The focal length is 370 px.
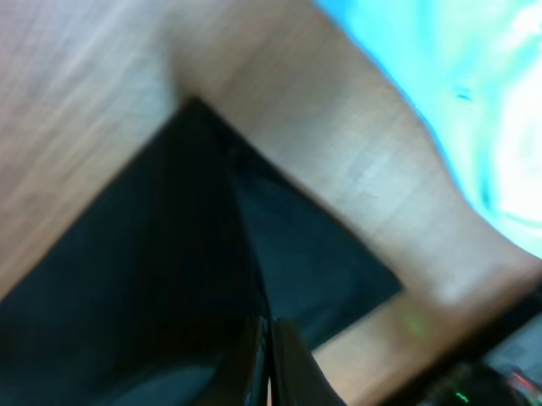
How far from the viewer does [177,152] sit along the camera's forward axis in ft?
0.69

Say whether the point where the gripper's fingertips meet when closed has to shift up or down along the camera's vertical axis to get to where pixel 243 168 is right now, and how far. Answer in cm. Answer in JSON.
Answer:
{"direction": "up", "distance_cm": 5.5}

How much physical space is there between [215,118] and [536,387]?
360 millimetres

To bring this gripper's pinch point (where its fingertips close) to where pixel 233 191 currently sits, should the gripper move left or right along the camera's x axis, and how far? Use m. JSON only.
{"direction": "left", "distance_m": 0.022}

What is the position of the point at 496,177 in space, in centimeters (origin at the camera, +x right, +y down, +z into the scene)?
(14.8, -1.7, 23.9)

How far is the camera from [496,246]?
11.02 inches

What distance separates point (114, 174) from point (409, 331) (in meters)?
0.26

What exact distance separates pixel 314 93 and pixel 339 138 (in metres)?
0.03

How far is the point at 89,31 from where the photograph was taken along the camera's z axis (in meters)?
0.18

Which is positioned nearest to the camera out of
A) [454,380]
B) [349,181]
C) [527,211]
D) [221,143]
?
[221,143]

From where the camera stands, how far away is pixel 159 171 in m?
0.21

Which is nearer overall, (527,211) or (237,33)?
(237,33)

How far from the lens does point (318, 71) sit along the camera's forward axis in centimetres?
20.2

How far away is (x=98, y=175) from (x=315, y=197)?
0.434ft

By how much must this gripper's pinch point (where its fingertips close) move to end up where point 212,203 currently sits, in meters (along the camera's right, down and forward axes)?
(-0.034, -0.034, 0.127)

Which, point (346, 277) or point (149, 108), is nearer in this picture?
point (149, 108)

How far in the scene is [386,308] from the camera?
293mm

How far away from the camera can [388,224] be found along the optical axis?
256 mm

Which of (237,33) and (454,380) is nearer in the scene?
(237,33)

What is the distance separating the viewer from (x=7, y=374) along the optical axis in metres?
0.26

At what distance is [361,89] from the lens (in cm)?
21.0

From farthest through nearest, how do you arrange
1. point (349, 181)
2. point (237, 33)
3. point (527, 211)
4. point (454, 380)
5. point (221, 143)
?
1. point (454, 380)
2. point (527, 211)
3. point (349, 181)
4. point (221, 143)
5. point (237, 33)

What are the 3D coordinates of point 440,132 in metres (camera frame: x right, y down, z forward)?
(0.103, -0.043, 0.222)

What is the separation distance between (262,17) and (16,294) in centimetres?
23.1

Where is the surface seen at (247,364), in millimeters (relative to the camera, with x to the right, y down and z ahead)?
(-4, 29, 66)

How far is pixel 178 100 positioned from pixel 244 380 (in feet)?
0.55

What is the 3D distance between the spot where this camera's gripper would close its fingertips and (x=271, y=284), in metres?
0.17
